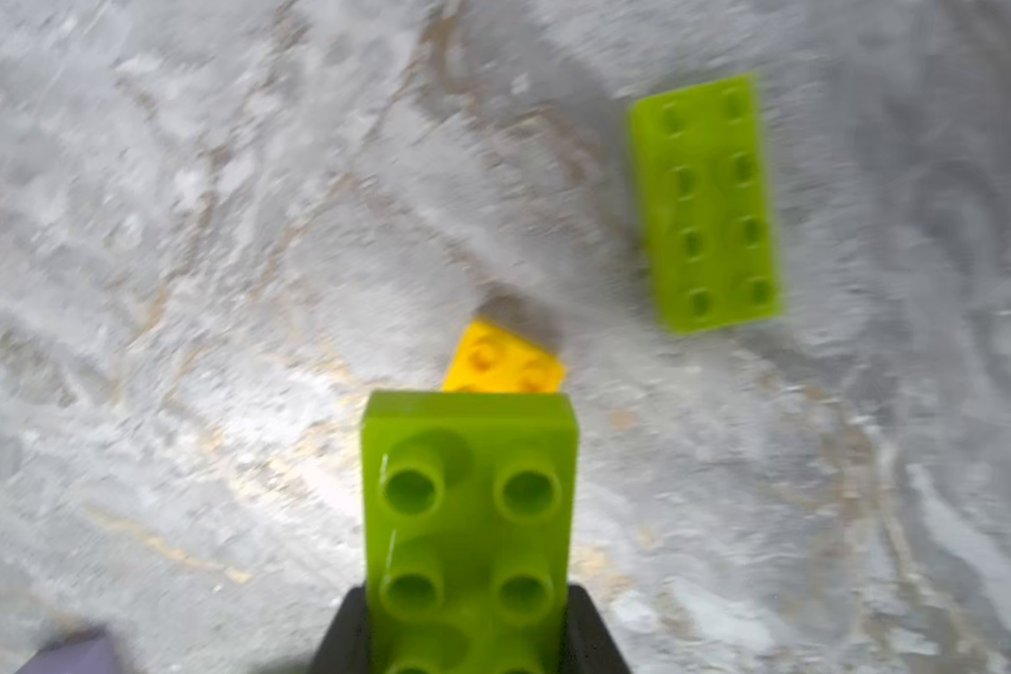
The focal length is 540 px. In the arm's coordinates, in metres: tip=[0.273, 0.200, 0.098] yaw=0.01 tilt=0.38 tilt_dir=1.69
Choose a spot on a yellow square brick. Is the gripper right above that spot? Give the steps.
Yellow square brick: pixel (497, 366)
Where the gripper would land: (475, 620)
Offset right in the picture ≈ 0.004 m
Offset up in the picture ≈ 0.030 m
Picture right, in the arm's axes = (cos(yaw), sin(yaw)) = (cos(0.01), sin(0.01)) = (1.000, 0.010)
Picture up, in the arm's axes = (-sin(yaw), cos(yaw)) = (-0.010, 1.000)
Move = offset right × picture right + offset up × picture up = 0.004 × (1.000, 0.010) + 0.030 × (-0.010, 1.000) = (0.004, 0.030) m
New position = tip + move = (0.273, 0.200) + (0.004, 0.030) = (0.277, 0.230) m
Length of the move = √(0.004² + 0.030²) = 0.030 m
Lined up (within 0.02 m)? 0.030 ≥ 0.02, so no
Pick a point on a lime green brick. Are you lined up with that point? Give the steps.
Lime green brick: pixel (702, 173)
Where the gripper would land: (475, 620)
Offset right in the picture ≈ 0.063 m
Offset up in the picture ≈ 0.082 m
Picture right, in the arm's axes = (cos(yaw), sin(yaw)) = (cos(0.01), sin(0.01)) = (1.000, 0.010)
Picture up, in the arm's axes = (-sin(yaw), cos(yaw)) = (-0.010, 1.000)
Move = offset right × picture right + offset up × picture up = 0.063 × (1.000, 0.010) + 0.082 × (-0.010, 1.000) = (0.062, 0.083) m
New position = tip + move = (0.273, 0.200) + (0.062, 0.083) = (0.335, 0.283) m
Length of the move = √(0.062² + 0.083²) = 0.104 m
Lined up (within 0.02 m)? 0.104 ≥ 0.02, so no
